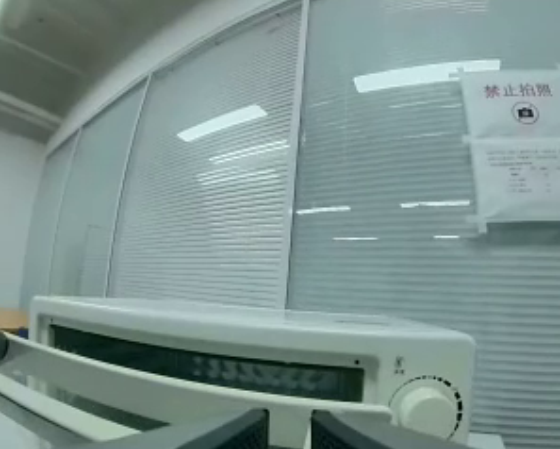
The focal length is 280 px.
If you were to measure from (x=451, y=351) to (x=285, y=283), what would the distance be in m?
0.66

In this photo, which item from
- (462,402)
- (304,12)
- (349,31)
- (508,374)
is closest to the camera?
(462,402)

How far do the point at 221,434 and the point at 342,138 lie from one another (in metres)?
0.87

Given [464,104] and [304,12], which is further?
[304,12]

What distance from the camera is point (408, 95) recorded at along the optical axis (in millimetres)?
779

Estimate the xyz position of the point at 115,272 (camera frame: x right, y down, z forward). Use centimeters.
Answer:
(-83.5, 22.1, 132.0)

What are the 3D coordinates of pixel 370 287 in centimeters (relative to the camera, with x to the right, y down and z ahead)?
(23.3, 15.8, 69.2)

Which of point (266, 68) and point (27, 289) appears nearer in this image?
point (266, 68)

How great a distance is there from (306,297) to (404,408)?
2.076ft

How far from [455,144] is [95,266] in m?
1.76

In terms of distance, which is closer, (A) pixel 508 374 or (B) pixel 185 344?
(B) pixel 185 344

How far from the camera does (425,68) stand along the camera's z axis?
0.77m

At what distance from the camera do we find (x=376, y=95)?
2.733ft

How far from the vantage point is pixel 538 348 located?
45.5 centimetres

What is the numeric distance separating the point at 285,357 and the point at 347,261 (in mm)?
586

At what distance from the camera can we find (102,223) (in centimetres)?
151.4

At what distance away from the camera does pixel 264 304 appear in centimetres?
83.0

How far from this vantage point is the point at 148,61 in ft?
5.88

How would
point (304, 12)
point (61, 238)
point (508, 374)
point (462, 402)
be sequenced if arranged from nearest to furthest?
point (462, 402) → point (508, 374) → point (304, 12) → point (61, 238)

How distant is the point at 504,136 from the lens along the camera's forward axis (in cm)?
60.6

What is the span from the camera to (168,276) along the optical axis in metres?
1.09

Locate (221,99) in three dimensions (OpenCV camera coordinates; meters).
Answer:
(-0.254, -0.551, 1.213)

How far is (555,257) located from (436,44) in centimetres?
71.3
